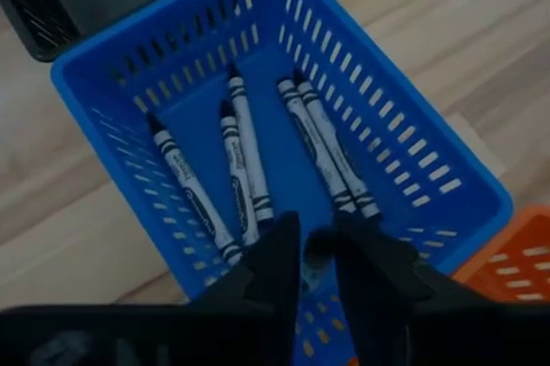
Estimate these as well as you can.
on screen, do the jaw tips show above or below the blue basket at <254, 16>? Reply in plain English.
The jaw tips appear below the blue basket at <254, 16> in the photo.
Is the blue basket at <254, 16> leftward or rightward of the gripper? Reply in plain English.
To center on the blue basket, the arm must translate left.
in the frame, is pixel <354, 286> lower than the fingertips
Yes.
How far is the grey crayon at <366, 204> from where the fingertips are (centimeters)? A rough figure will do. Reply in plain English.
The distance separating the grey crayon at <366, 204> from the fingertips is 8 centimetres.
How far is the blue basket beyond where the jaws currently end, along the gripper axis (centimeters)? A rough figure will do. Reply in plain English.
Ignoring sideways offset, the blue basket is ahead of the fingertips along the tool axis by 11 centimetres.
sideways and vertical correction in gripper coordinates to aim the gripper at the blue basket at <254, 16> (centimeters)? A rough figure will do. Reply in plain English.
The in-plane displacement from the gripper axis to the blue basket at <254, 16> amounts to 3 centimetres left and 6 centimetres up.
